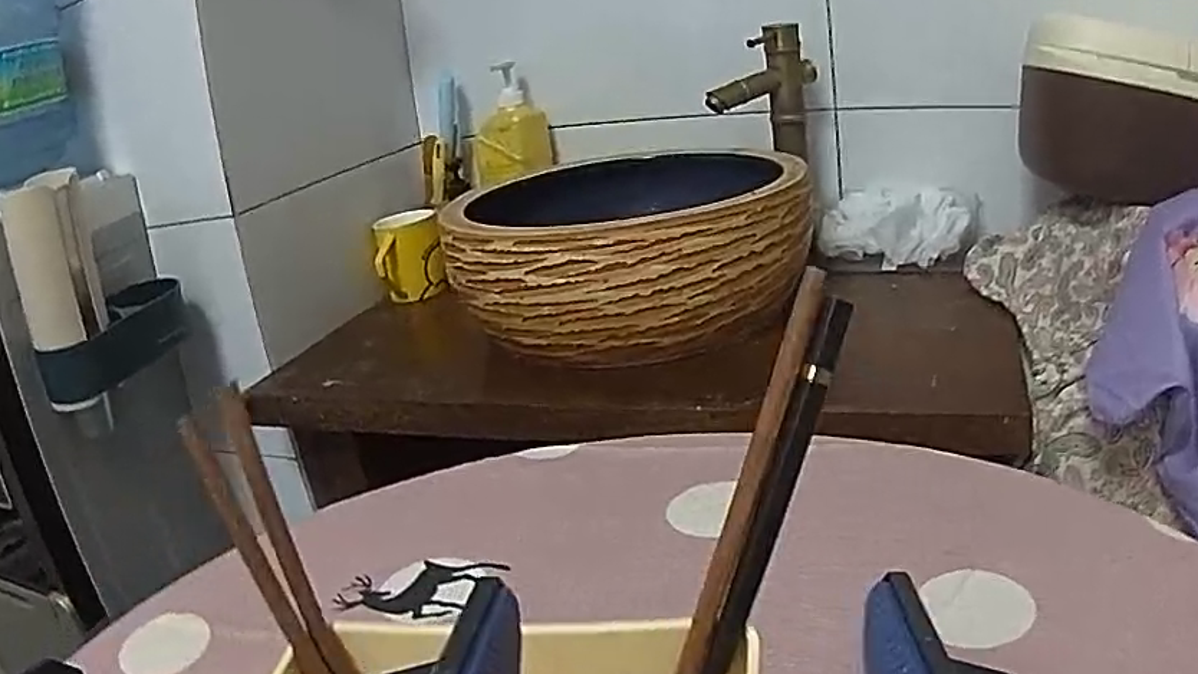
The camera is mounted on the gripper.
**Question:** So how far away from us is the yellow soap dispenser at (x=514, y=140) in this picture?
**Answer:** 43.2 inches

